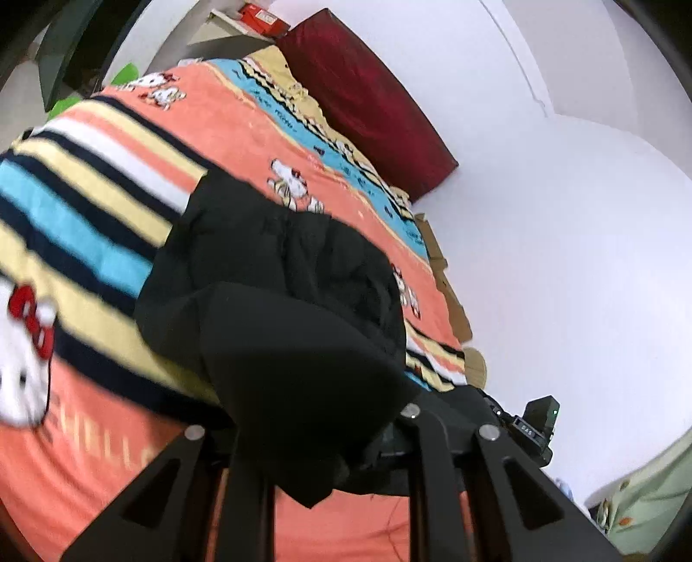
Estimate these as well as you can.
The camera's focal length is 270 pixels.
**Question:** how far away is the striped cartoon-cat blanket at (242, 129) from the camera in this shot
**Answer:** approx. 58.2 cm

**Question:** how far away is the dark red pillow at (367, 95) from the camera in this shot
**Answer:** approx. 124.4 cm

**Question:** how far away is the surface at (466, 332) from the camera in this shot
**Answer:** approx. 114.5 cm

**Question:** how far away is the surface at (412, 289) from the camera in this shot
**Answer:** approx. 106.5 cm

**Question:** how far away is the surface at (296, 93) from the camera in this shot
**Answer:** approx. 112.4 cm

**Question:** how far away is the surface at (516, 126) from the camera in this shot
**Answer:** approx. 134.9 cm

